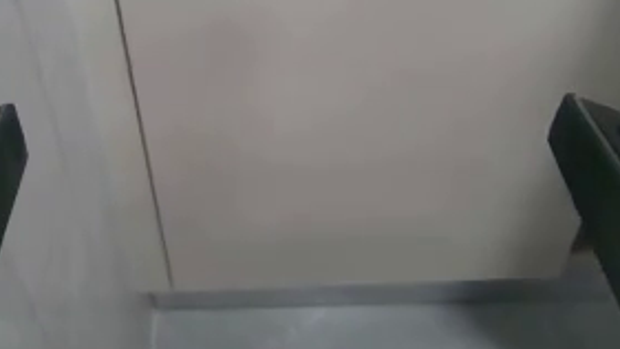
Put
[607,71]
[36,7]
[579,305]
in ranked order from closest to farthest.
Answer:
1. [36,7]
2. [607,71]
3. [579,305]

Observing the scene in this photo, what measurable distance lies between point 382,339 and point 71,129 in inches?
17.41

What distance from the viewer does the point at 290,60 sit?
568 millimetres

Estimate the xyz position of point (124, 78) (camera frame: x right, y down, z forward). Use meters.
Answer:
(-0.151, -0.078, 0.569)

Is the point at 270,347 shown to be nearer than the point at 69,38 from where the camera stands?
No

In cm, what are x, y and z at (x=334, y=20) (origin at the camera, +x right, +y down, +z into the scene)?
(1.7, -11.6, 54.6)

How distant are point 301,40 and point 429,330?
40.3 centimetres

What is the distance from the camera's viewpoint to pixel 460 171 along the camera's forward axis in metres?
0.67

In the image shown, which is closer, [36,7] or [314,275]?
[36,7]

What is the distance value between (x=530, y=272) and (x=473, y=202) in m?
0.14

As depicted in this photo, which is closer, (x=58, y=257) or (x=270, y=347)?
(x=58, y=257)

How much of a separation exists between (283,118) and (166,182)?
0.13 meters

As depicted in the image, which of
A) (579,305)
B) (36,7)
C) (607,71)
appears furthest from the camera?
(579,305)

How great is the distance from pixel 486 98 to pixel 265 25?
0.20 m

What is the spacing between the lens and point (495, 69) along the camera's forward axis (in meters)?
0.59

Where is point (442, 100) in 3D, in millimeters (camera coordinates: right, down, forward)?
(107, -62, 609)

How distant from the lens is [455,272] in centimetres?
77.7

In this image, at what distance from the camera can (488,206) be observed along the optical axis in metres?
0.70

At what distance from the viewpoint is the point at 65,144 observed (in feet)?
1.59

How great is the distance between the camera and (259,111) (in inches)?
23.66

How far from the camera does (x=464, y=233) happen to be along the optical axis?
731 mm

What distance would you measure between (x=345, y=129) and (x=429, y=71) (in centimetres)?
8.6

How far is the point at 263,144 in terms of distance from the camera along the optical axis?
2.058 feet
